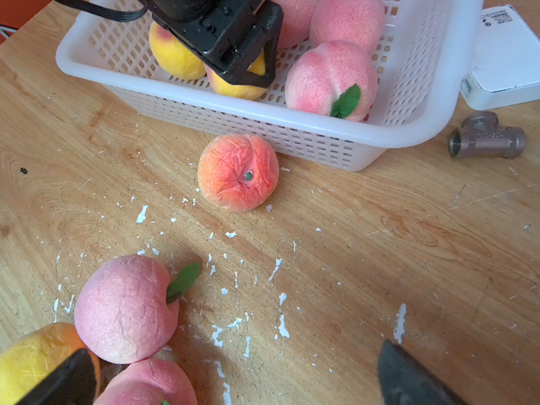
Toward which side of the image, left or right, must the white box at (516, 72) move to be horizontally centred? Left.
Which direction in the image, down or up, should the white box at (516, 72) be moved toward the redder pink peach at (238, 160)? Down.
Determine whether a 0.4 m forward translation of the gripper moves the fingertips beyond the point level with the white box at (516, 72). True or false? True.
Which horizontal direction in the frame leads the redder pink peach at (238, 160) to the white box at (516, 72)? Right.
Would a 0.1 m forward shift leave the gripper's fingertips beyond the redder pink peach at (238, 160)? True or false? False.
